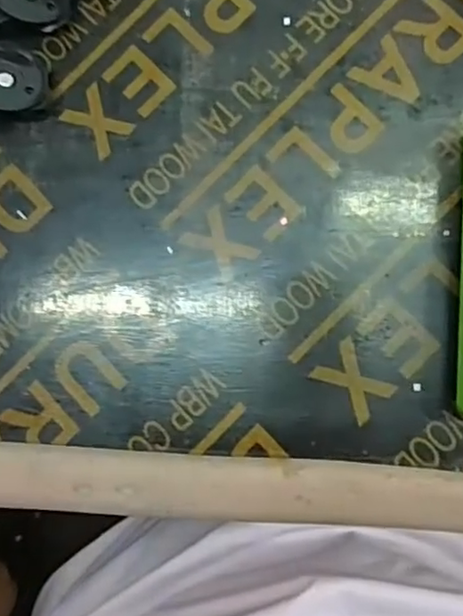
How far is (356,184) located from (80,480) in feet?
0.685

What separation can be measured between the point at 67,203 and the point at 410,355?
199mm

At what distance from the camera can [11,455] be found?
31.9cm

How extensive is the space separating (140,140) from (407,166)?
0.145 metres

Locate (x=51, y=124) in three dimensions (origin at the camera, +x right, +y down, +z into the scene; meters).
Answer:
(-0.101, -0.103, 0.331)

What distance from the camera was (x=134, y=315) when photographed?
1.064 feet

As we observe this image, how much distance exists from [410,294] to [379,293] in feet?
0.051

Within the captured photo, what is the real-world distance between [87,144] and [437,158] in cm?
18.9

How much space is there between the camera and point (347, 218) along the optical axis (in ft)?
1.038

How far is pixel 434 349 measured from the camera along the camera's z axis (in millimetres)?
310

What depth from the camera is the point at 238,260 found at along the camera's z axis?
1.051 ft

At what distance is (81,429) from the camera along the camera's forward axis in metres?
0.326

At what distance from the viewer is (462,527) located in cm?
30.0

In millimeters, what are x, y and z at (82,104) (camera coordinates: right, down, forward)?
(-83, -114, 329)

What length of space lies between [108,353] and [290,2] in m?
0.216

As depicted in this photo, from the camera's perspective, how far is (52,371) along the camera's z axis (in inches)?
12.94

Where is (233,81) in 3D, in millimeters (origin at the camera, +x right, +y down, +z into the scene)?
(1, -124, 322)

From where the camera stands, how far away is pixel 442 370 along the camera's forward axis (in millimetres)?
310
